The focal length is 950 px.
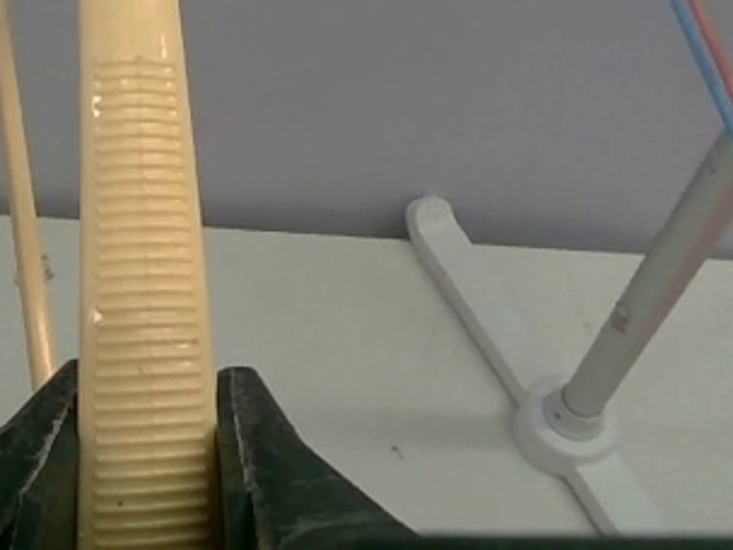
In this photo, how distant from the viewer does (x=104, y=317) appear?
11.3cm

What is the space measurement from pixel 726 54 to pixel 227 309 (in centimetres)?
34.2

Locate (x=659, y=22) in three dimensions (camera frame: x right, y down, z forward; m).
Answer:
(0.167, -0.146, 0.586)

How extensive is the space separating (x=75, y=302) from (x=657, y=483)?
385mm

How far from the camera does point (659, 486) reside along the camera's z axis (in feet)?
2.026

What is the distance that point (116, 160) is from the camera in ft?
0.390

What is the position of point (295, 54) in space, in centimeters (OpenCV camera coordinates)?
(-4.4, -13.5, 58.0)

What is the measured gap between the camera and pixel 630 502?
1.912ft

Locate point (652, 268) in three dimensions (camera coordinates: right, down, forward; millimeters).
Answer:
(132, -3, 478)

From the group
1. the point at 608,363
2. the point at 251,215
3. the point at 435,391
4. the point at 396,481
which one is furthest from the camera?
the point at 251,215

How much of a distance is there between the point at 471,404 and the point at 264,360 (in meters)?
0.135

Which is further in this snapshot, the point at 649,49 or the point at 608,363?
the point at 649,49

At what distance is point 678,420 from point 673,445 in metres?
0.019

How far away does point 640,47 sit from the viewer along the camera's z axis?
599 mm

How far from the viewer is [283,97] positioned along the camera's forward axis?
1.987ft

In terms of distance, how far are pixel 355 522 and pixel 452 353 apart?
0.566m

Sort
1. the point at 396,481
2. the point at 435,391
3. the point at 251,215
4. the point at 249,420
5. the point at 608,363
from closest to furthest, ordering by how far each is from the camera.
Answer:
the point at 249,420 → the point at 608,363 → the point at 396,481 → the point at 435,391 → the point at 251,215

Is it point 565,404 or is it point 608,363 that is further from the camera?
point 565,404

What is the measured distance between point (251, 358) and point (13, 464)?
1.710 feet

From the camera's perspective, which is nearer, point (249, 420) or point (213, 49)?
point (249, 420)

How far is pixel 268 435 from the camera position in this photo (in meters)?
0.111

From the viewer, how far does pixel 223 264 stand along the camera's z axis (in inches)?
25.86

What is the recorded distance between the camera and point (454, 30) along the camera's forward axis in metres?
0.579
